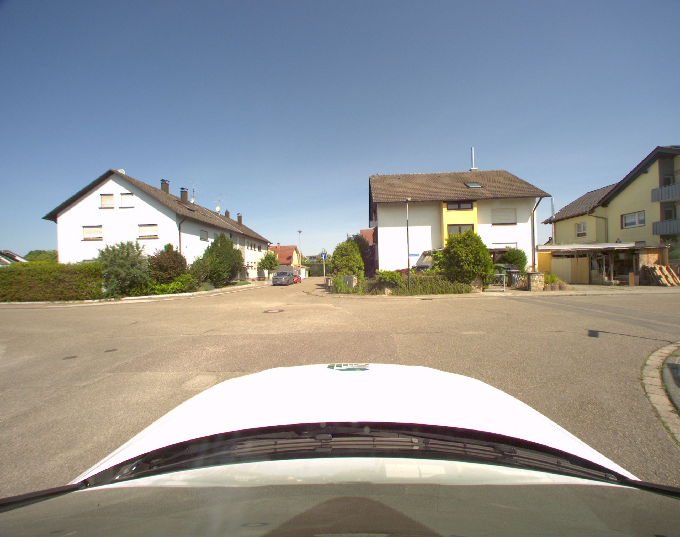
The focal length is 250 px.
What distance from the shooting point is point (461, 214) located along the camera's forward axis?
65.8ft

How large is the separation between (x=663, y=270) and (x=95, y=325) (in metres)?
27.2

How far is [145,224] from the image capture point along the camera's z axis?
21349 millimetres

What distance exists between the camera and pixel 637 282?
15555 mm

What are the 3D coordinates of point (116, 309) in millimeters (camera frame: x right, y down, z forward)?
(-10308, 1899, 11494)

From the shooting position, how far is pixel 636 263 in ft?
51.5

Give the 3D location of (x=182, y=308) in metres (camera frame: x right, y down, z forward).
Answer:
(-7.04, 1.79, 11.04)

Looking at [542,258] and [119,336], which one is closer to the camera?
[119,336]

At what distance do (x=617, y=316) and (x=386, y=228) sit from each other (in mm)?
15532

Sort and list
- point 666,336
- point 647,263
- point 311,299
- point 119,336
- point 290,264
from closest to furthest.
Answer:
1. point 666,336
2. point 119,336
3. point 311,299
4. point 647,263
5. point 290,264

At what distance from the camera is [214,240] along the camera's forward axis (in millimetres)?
27634

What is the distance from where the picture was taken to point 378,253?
69.8ft

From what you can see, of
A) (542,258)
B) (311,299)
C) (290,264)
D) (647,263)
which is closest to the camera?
(311,299)

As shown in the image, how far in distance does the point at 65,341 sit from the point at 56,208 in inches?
943

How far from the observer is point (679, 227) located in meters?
20.0

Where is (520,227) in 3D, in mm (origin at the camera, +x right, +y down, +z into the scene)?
(14147, -3090, 20480)

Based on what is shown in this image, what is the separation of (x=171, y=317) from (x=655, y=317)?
46.7 ft

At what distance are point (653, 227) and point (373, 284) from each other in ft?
85.6

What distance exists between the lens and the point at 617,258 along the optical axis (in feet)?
55.4

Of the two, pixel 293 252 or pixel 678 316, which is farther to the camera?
pixel 293 252

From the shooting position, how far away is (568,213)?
3008 centimetres

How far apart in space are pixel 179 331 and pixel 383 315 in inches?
226

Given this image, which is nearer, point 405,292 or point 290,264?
point 405,292
